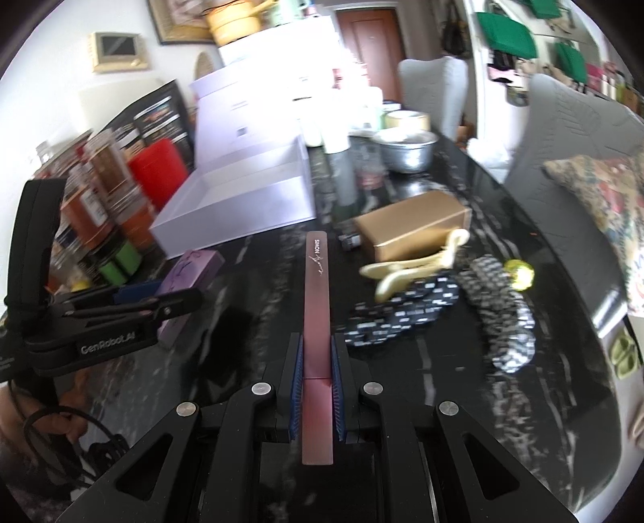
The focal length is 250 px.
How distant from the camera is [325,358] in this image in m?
0.111

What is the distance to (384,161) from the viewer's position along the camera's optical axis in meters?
0.333

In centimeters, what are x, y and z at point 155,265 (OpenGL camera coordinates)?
(-24.7, 1.5, -32.4)

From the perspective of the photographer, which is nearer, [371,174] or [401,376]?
[401,376]

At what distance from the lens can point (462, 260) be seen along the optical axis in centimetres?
20.4

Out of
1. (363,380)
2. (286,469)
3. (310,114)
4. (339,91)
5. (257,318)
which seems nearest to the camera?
(363,380)

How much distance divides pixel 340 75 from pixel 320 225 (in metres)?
0.450

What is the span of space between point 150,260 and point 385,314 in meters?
0.366

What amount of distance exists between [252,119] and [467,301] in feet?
1.613

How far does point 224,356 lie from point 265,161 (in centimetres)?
38.9

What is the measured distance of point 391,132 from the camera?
0.344m

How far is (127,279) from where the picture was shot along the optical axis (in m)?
0.310

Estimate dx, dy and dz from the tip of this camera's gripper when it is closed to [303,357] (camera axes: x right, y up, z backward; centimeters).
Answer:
(-0.7, -0.2, 1.9)

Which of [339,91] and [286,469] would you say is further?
[339,91]

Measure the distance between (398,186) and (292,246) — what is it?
0.564ft

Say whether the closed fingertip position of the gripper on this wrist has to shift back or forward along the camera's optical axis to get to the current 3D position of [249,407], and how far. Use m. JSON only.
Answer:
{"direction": "back", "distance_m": 0.061}

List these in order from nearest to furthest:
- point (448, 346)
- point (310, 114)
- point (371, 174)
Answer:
point (448, 346) → point (371, 174) → point (310, 114)

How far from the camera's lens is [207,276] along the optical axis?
7.70 inches

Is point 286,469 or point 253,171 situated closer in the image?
point 286,469

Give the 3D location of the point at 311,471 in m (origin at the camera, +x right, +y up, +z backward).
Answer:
(-0.003, -0.123, -0.119)

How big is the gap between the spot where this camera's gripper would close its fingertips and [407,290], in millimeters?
81

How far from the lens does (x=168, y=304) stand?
14.7cm

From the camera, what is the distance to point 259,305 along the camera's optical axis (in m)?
0.223

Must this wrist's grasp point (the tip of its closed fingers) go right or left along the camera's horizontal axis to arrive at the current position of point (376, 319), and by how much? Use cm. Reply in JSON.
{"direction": "right", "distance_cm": 3.9}

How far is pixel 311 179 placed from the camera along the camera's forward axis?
38.4cm

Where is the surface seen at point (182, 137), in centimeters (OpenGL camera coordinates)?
(-29.1, 29.7, -41.8)

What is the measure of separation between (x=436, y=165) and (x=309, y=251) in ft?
1.054
